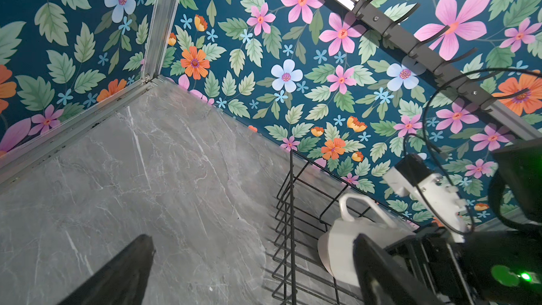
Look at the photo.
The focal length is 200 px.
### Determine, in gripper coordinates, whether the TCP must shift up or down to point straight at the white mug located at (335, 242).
Down

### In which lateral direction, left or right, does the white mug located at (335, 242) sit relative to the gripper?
Right

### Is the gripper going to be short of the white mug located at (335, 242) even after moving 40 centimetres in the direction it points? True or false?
False

